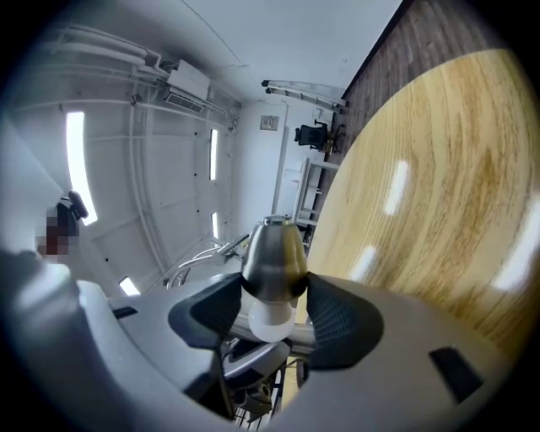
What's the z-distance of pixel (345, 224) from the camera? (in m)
0.20 metres

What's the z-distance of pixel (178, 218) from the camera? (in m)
2.98 metres

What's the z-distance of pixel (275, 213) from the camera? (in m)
4.75 metres

